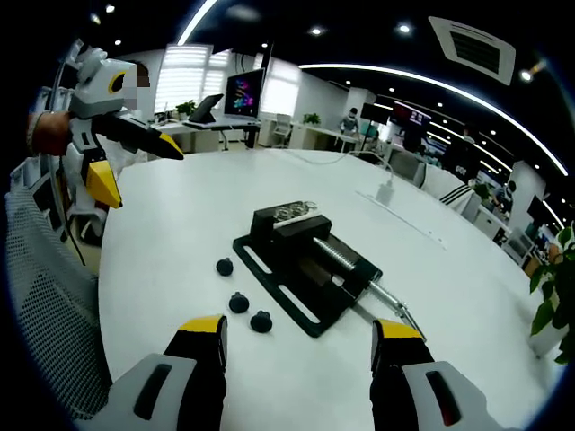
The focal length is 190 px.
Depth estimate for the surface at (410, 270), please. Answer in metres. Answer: 0.259
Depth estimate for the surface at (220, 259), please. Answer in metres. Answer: 0.207
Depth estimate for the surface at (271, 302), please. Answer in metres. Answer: 0.176
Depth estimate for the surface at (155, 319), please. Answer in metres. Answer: 0.122
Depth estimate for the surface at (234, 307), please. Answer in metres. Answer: 0.153
